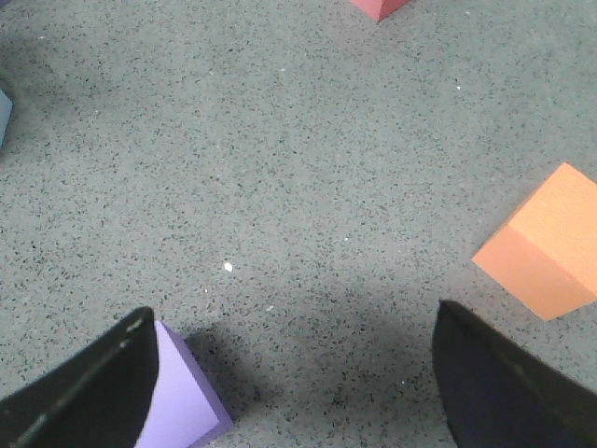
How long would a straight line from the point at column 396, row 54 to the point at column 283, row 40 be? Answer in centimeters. 9.8 cm
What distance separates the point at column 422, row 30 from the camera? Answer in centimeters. 40.6 cm
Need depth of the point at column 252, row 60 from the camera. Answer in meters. 0.387 m
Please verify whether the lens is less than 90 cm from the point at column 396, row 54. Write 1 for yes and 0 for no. 1
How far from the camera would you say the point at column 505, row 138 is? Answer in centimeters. 36.0 cm
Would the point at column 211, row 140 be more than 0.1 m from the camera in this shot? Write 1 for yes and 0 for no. 1
